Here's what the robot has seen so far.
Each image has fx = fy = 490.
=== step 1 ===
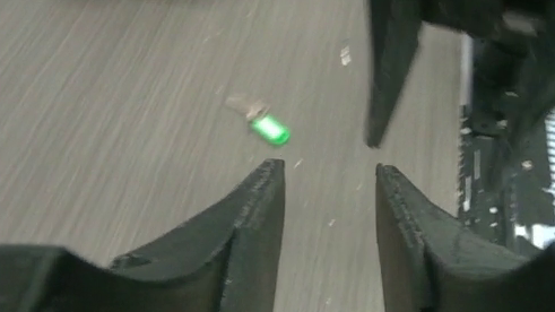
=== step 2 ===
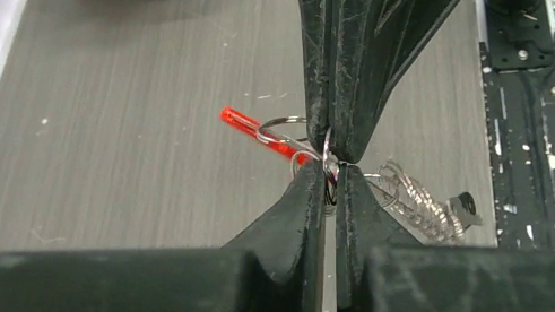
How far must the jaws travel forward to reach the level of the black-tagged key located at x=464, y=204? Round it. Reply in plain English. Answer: Projected onto the approach axis, the distance from the fingertips to the black-tagged key located at x=464, y=204 comes to 17 cm.
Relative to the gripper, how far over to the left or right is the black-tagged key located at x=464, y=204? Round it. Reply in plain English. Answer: To be in line with the black-tagged key located at x=464, y=204, the fingertips should slide 14 cm to the right.
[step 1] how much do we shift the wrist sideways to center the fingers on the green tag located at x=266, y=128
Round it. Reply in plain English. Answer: The side offset from the fingertips to the green tag located at x=266, y=128 works out to 8 cm to the left.
